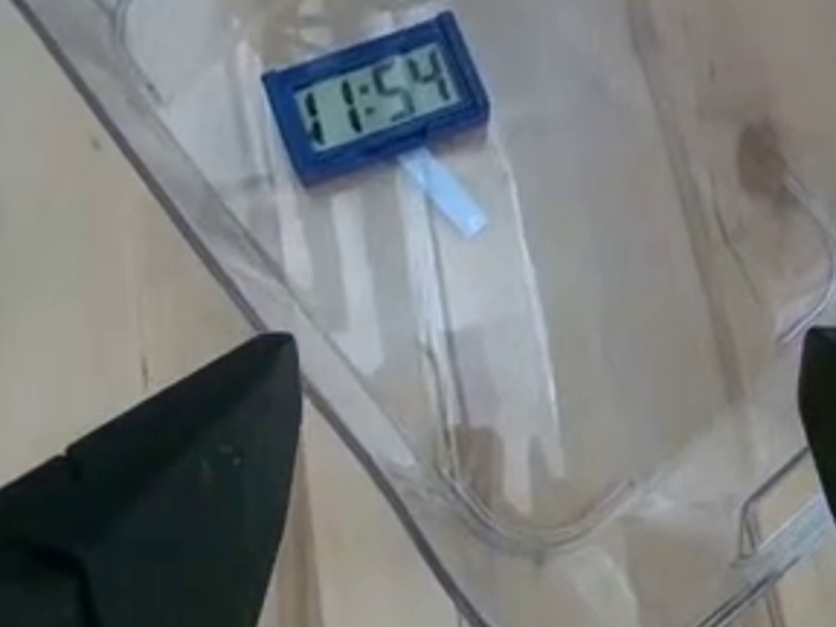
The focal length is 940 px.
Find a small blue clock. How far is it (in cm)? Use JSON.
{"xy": [375, 103], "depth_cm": 28.6}
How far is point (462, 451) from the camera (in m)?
0.273
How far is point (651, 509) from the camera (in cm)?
27.1
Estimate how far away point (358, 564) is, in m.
0.263
